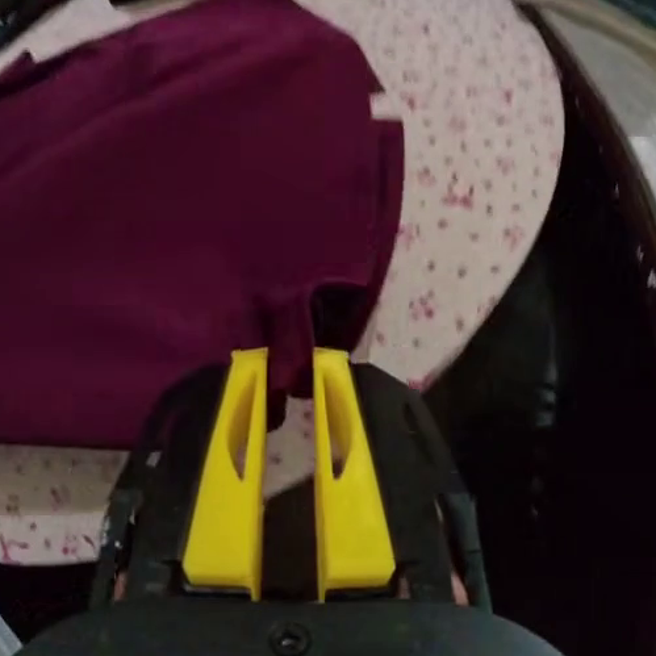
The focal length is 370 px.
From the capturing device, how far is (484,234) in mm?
244

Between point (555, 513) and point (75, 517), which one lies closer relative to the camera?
point (75, 517)

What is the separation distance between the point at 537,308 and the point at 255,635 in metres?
0.729

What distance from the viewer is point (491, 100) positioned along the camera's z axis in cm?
29.2

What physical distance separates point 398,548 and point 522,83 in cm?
42.1

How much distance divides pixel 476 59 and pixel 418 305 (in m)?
0.297

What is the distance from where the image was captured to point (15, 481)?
7.39 inches

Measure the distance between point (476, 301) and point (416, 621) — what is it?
0.687 feet

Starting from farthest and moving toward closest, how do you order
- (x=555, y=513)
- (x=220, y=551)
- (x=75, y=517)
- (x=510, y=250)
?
1. (x=555, y=513)
2. (x=510, y=250)
3. (x=75, y=517)
4. (x=220, y=551)

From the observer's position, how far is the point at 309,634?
0.042m

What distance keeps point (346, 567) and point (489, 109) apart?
0.361m

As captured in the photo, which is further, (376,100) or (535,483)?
(535,483)

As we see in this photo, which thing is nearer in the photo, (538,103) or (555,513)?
(538,103)

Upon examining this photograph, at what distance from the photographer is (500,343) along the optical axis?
71.6 cm

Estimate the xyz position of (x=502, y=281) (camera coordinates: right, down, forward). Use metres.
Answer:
(0.117, -0.032, 0.233)

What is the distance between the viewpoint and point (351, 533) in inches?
2.54

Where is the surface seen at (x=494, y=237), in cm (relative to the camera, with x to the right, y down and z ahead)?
(11.7, -6.4, 24.4)

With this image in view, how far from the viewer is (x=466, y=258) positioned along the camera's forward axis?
0.781 feet

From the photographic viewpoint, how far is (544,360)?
62.2 centimetres

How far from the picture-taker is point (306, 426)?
0.651 ft

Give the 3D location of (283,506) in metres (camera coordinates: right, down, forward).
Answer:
(-0.023, 0.097, 0.184)

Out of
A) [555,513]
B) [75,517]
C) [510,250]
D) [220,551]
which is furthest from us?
[555,513]

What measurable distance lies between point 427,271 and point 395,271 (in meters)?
0.022
